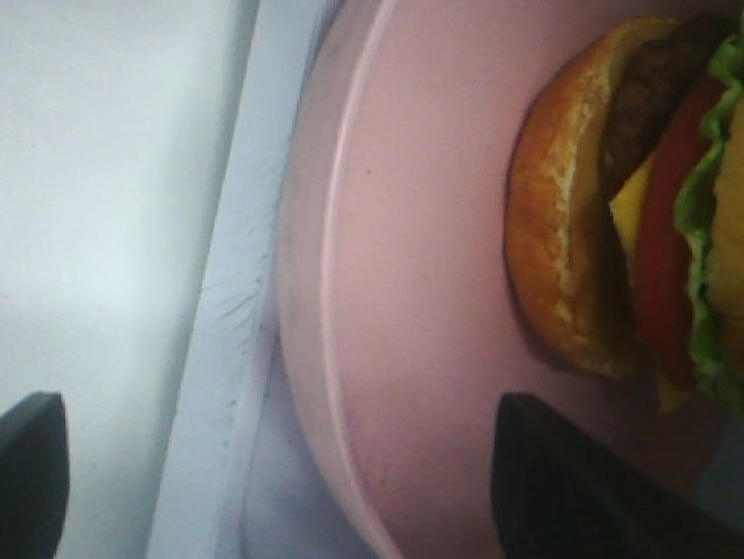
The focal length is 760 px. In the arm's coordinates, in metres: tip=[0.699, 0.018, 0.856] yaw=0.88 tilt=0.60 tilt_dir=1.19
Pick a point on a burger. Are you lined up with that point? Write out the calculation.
Burger: at (572, 218)
Where the gripper would land if it went straight down: (63, 299)
Offset right in the picture ≈ 0.107 m
Offset up in the picture ≈ 0.024 m
Picture right, in the arm's axes = (cos(yaw), sin(yaw)) = (cos(0.88), sin(0.88)) = (0.637, 0.771)
Picture up, in the arm's axes = (-sin(yaw), cos(yaw)) = (-0.771, 0.637)
Move = offset right × picture right + offset up × picture up = 0.107 × (0.637, 0.771) + 0.024 × (-0.771, 0.637) = (0.050, 0.098) m
Target = tip + move = (0.699, 0.018) + (0.050, 0.098) = (0.749, 0.116) m
Length of the move = √(0.050² + 0.098²) = 0.110 m
Lined up (within 0.02 m)? 0.110 ≥ 0.02, so no
